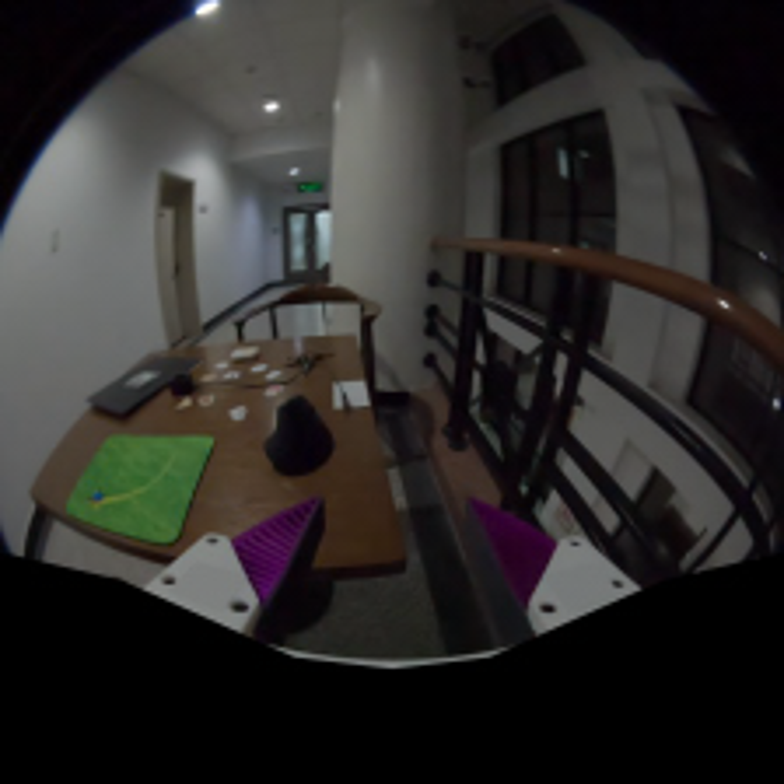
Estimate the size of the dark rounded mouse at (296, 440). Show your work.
Real size ≈ 7.5 cm
Edges: (277, 421), (320, 463)
Apparent size = sqrt((320 - 277)^2 + (463 - 421)^2) = 60 px
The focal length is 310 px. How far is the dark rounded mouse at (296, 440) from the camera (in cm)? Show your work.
Depth = focal length * real size / apparent size = 310 * 7.5 / 60 = 38.8 cm
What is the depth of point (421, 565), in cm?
102.2
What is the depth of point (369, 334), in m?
1.14
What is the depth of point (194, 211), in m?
2.62
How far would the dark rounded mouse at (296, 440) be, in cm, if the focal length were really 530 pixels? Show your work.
Depth = focal length * real size / apparent size = 530 * 7.5 / 60 = 66.2 cm
